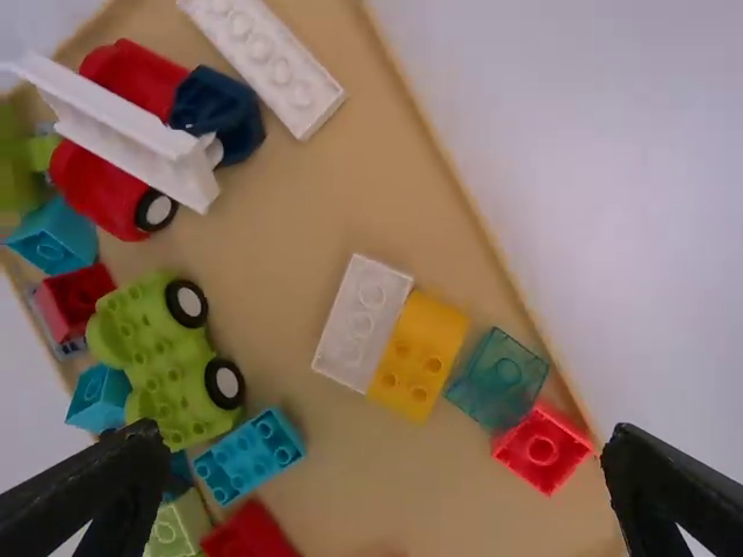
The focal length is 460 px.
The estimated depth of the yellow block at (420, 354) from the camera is 8 in.
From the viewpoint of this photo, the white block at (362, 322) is 9 in away.
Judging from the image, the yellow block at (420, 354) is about 2 in long.
